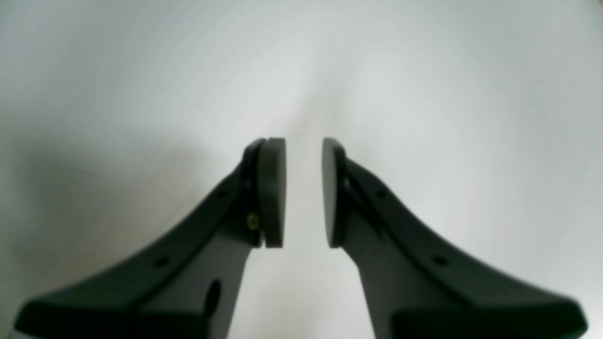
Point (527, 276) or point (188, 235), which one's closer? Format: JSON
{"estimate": "point (188, 235)"}

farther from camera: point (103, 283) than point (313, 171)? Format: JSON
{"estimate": false}

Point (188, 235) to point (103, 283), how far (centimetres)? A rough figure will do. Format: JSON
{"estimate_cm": 2}

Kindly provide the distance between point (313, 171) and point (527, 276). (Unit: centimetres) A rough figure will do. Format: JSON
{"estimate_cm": 22}

